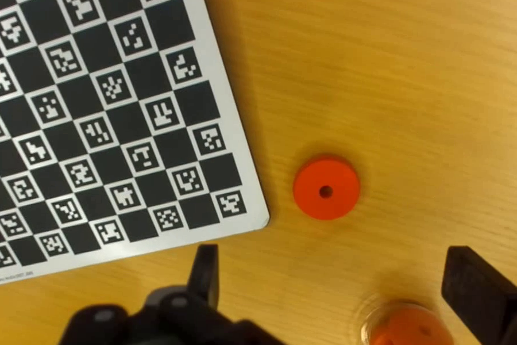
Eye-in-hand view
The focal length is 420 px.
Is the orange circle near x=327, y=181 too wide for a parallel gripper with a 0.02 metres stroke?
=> yes
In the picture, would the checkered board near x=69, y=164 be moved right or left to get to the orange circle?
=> right
